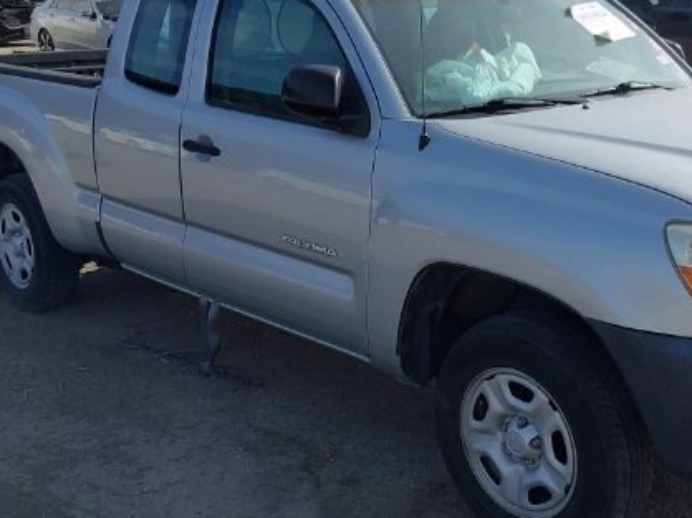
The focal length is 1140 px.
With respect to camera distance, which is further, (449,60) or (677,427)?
(449,60)

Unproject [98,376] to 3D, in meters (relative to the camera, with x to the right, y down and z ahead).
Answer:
(-1.13, 0.54, 5.40)

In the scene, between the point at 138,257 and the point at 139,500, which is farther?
the point at 138,257

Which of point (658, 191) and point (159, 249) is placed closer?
point (658, 191)

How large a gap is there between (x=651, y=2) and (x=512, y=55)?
7.33 m

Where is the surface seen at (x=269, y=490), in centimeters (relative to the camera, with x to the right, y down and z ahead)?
(-27, 83, 420)

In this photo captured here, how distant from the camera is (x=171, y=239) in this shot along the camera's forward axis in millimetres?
4972

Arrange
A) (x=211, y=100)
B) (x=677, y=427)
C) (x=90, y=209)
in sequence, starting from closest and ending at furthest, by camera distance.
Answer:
(x=677, y=427)
(x=211, y=100)
(x=90, y=209)

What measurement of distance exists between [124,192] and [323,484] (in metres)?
1.77

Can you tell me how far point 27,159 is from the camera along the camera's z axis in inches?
233

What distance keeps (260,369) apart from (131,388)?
0.58 metres

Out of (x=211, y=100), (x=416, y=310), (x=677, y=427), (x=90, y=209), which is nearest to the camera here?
(x=677, y=427)

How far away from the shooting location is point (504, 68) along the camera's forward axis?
4235 millimetres

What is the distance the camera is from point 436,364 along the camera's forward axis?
3974 mm

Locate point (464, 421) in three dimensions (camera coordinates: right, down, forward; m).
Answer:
(0.39, 0.53, 3.72)

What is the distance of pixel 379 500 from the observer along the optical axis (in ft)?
13.3

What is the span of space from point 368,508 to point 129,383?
1679mm

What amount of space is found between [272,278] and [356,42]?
0.97m

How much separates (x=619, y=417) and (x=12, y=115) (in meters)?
3.90

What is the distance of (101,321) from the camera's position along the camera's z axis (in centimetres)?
616

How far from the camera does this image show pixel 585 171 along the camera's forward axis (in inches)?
130

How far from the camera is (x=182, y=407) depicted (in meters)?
4.97

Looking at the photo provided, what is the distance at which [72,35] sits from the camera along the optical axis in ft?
58.6
